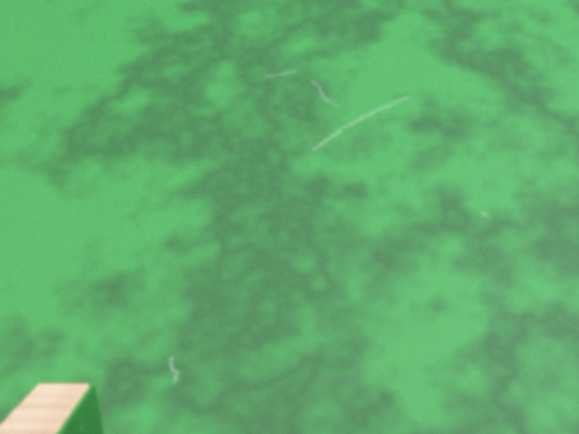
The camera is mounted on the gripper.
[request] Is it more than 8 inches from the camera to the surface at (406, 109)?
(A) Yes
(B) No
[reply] (A)
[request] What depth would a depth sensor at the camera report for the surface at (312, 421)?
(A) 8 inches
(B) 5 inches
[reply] (A)
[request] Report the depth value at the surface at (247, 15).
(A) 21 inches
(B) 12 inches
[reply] (B)
